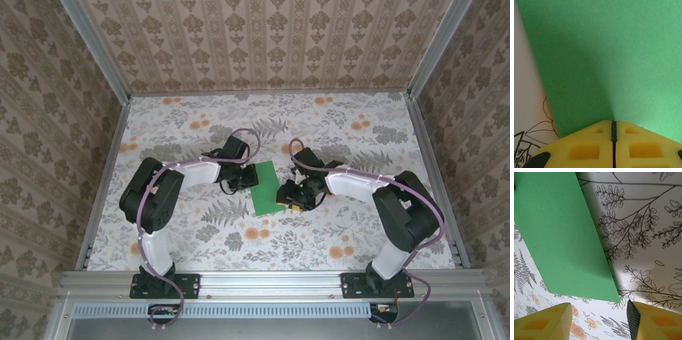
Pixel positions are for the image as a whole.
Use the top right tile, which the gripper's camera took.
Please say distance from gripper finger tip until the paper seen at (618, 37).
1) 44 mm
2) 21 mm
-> 1
